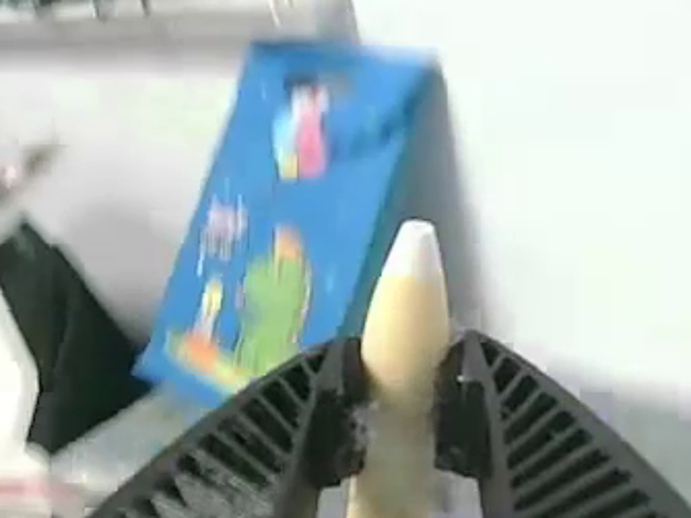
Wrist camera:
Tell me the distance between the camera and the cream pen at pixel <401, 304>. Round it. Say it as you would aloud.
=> Twelve centimetres.
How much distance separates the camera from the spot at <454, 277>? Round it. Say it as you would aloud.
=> Sixty-eight centimetres.
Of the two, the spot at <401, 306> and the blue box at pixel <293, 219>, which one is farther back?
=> The blue box at pixel <293, 219>.
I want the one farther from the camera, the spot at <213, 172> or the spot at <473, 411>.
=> The spot at <213, 172>.
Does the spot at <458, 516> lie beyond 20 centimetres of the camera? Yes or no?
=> Yes.
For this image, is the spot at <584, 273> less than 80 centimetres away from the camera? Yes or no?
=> Yes.
